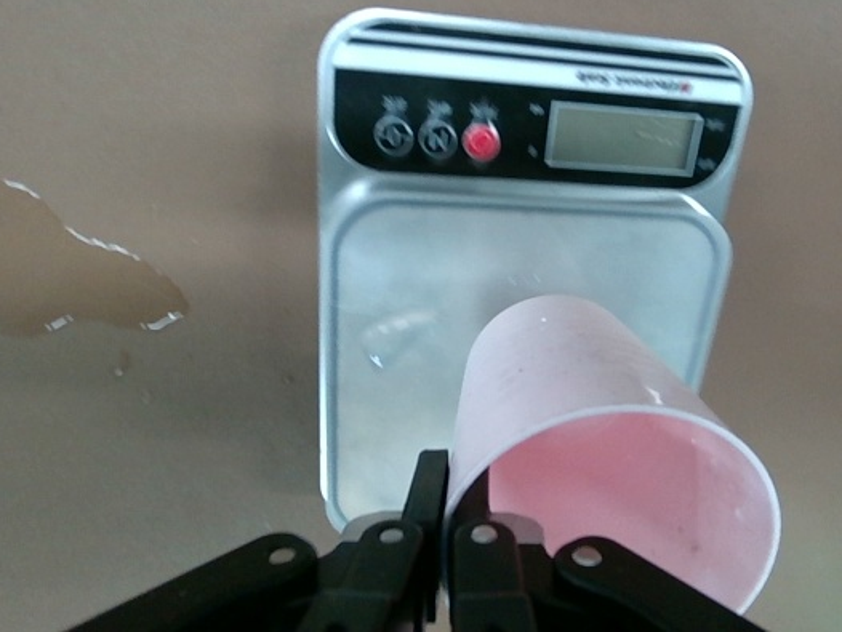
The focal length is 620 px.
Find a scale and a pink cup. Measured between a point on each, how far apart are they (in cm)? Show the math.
Scale: at (509, 164), depth ≈ 21.0 cm
Pink cup: at (594, 444), depth ≈ 20.3 cm
Gap across the image ≈ 9.7 cm
Depth gap = 21.0 − 20.3 = 0.7 cm
Distance = √(gap across the image² + depth gap²) = √(9.7² + 0.7²) = 9.7 cm
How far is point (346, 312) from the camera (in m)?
0.215
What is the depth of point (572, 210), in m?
0.213
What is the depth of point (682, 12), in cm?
22.2
